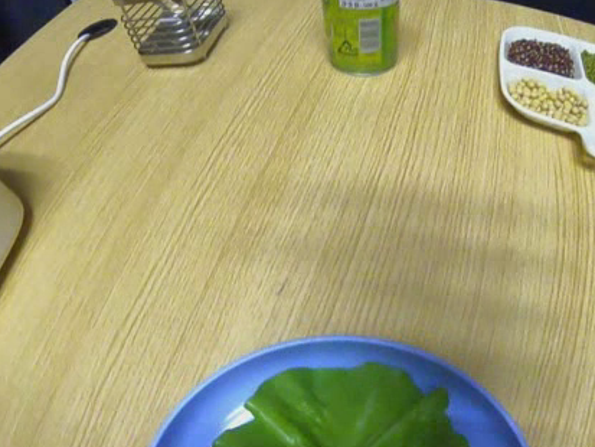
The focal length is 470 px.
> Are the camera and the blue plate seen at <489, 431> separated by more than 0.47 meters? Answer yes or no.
No
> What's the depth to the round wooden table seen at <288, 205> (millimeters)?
321 millimeters
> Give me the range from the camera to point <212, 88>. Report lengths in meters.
0.415 meters
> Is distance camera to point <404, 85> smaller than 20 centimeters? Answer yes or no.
No
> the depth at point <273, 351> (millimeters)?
225 millimeters
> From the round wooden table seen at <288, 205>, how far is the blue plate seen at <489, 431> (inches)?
8.1 inches
